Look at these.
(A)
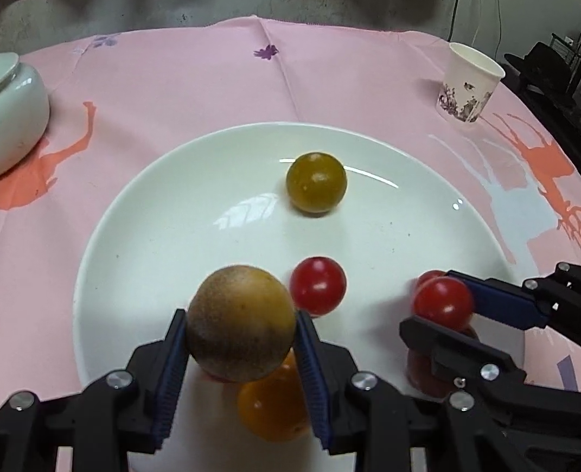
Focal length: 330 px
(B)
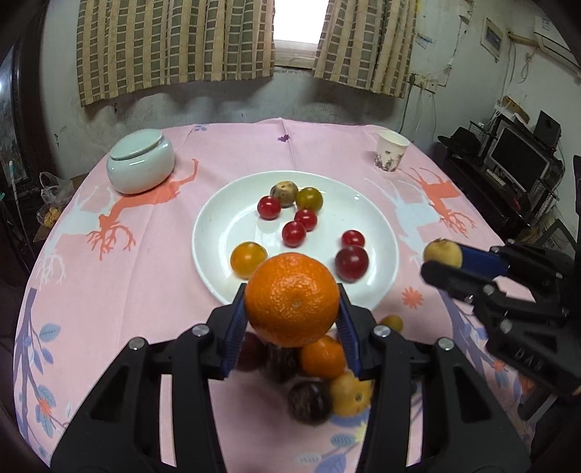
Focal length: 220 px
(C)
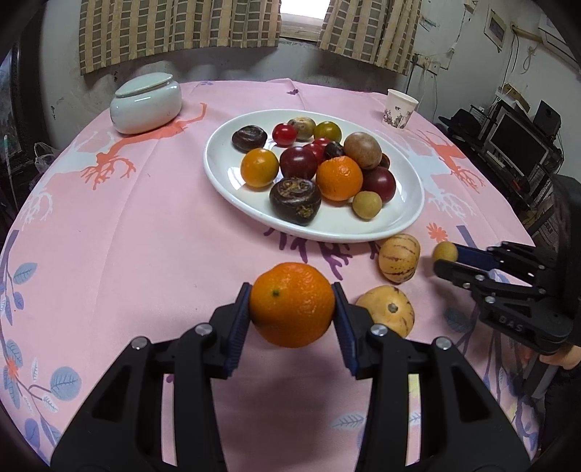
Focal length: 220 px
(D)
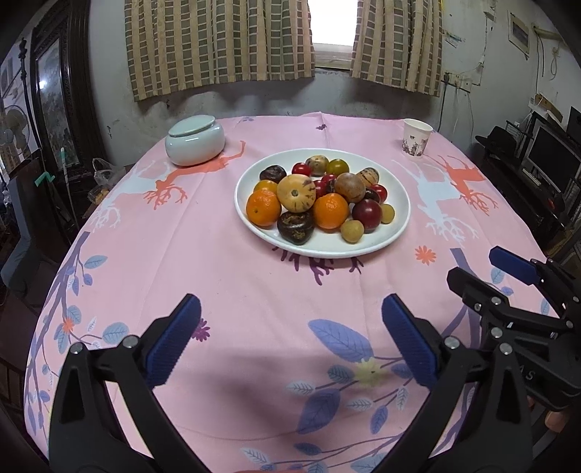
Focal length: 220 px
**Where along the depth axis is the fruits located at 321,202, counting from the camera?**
~271 mm

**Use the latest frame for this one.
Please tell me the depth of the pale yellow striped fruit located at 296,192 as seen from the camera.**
~253 mm

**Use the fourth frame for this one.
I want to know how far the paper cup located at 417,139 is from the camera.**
~412 mm

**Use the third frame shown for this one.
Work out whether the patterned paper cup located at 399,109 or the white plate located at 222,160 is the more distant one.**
the patterned paper cup

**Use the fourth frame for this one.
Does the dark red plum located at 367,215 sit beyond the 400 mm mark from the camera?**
nope

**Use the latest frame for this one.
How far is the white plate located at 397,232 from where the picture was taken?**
~243 mm

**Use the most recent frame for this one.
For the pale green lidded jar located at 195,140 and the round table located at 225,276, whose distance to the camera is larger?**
the pale green lidded jar

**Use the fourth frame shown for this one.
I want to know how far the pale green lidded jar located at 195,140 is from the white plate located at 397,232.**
~400 mm

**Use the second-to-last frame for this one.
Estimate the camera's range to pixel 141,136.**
~278 mm

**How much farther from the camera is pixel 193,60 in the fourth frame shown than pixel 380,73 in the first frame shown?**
381 mm

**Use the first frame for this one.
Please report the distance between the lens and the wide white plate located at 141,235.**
~179 mm

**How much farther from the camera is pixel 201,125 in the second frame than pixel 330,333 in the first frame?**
343 mm

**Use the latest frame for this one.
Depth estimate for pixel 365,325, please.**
~205 mm

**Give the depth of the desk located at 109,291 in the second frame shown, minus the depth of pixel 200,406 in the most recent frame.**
54 mm

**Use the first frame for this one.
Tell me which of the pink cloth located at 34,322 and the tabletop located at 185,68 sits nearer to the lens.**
the pink cloth

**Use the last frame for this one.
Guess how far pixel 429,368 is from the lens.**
~53 mm

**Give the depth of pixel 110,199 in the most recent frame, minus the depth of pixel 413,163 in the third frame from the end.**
-163 mm

